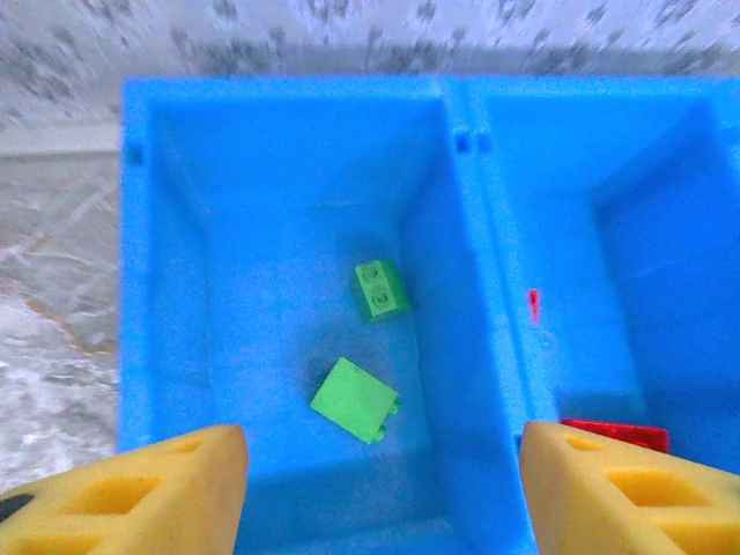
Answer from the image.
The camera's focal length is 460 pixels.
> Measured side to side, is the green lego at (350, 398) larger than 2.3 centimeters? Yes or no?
yes
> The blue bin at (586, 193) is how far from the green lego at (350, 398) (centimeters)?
about 23.5 centimeters
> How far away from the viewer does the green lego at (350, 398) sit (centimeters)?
about 24.6 centimeters
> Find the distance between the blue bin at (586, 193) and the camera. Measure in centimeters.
about 34.0 centimeters
